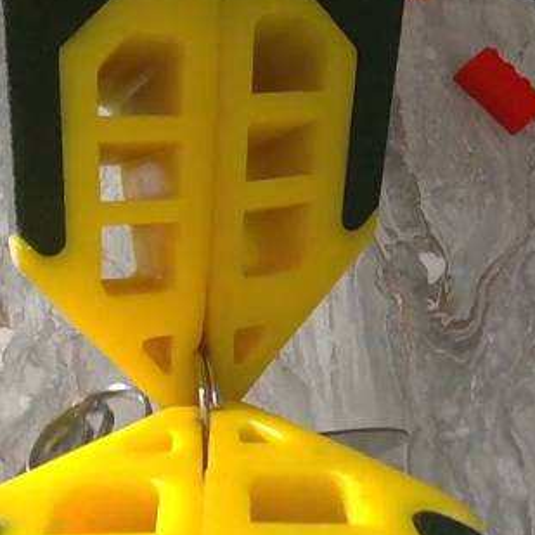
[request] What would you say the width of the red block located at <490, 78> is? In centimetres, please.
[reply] ~3.4 cm
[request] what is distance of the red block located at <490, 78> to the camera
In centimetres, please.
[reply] ~50.3 cm
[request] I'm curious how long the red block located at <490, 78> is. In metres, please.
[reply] ~0.062 m
